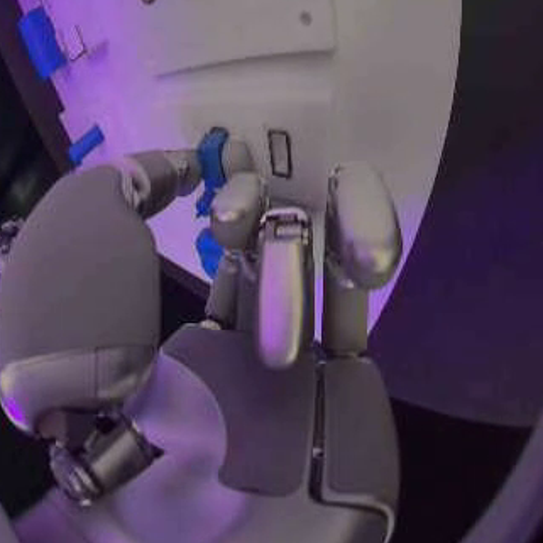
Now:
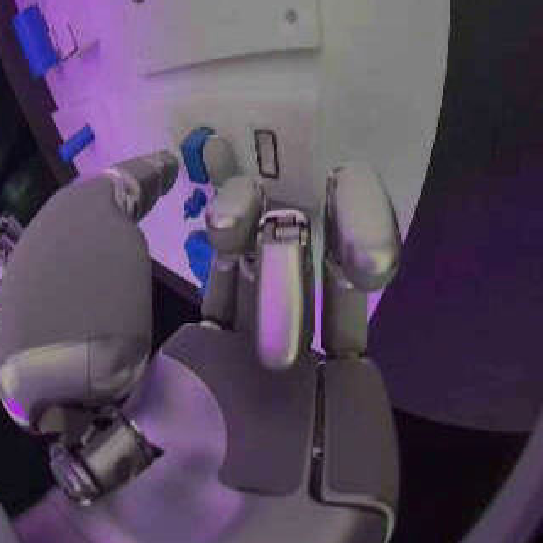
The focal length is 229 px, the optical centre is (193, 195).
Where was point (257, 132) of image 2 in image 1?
[271, 133]
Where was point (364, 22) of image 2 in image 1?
[377, 25]
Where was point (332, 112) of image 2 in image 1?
[345, 113]
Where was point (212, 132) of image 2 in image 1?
[226, 133]
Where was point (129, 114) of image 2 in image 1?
[139, 115]
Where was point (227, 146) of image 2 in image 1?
[244, 147]
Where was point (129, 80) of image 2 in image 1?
[139, 81]
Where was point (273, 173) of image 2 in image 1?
[286, 172]
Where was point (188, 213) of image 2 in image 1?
[200, 212]
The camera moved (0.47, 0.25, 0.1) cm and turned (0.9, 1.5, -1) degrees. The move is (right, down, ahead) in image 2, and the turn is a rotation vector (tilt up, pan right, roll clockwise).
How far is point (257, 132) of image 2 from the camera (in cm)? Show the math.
Same point in image 1: (271, 133)
Lens distortion: too large to triangulate
Depth by eye: about 11.2 cm
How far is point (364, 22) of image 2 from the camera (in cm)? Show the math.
Same point in image 1: (377, 25)
Lens distortion: too large to triangulate
Depth by eye: about 6.2 cm
